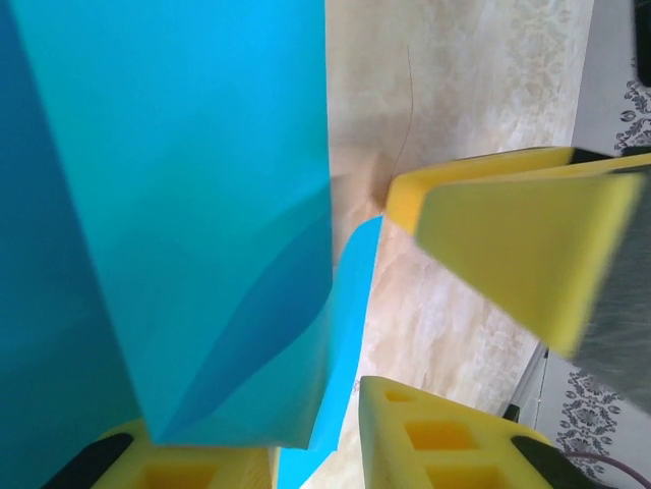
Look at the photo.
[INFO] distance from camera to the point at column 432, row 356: 0.22 m
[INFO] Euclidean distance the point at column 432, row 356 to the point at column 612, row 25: 0.46 m
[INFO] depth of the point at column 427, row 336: 0.21 m
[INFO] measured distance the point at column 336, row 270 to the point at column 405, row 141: 0.06 m
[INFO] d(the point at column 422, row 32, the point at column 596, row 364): 0.13 m
